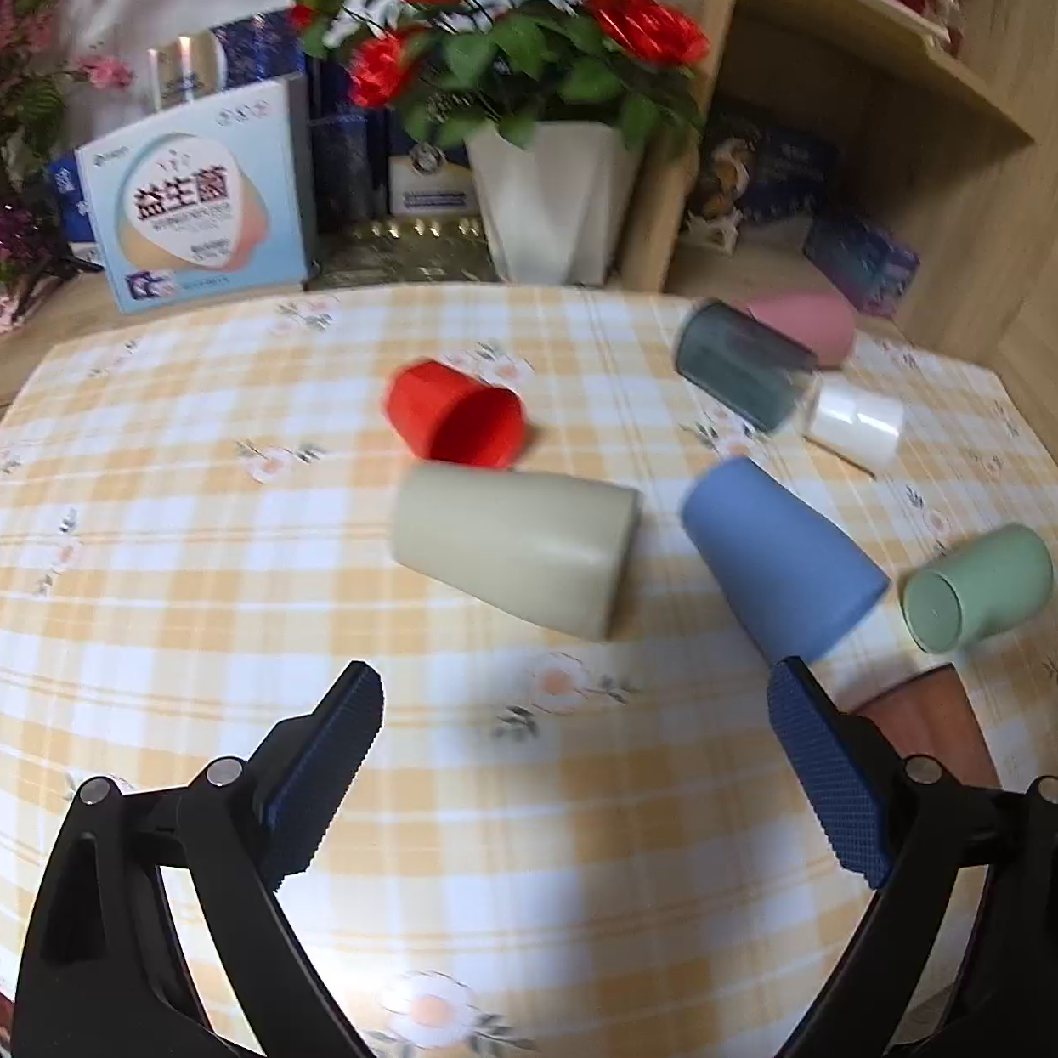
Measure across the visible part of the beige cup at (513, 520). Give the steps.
Actual size: about 6.0 cm
Edge pixels: (492, 604), (526, 473)
Size in the image = sqrt((526 - 492)^2 + (604 - 473)^2) = 135 px
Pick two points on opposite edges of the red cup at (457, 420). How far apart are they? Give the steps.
Actual size: about 8.5 cm
Edge pixels: (387, 393), (522, 446)
Size in the image = sqrt((522 - 387)^2 + (446 - 393)^2) = 145 px
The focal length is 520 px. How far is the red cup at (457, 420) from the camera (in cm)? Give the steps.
Depth = focal length * actual size / size in the image = 520 * 8.5 / 145 = 30.5 cm
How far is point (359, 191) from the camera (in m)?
0.528
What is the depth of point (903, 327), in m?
0.602
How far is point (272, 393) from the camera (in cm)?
32.7
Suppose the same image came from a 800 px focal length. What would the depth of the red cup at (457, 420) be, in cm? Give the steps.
Depth = focal length * actual size / size in the image = 800 * 8.5 / 145 = 46.9 cm
